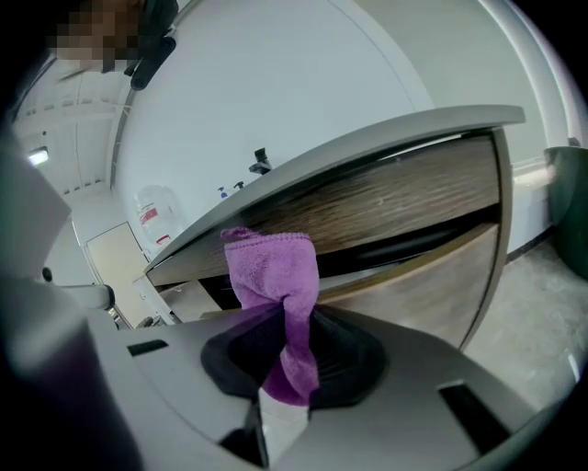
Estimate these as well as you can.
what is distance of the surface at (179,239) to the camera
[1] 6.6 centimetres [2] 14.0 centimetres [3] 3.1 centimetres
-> 2
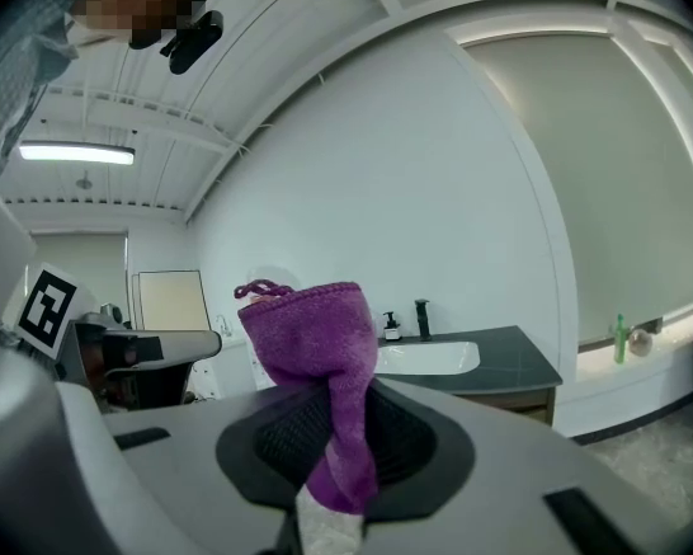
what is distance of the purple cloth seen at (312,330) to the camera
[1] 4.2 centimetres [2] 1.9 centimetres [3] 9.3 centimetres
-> 3
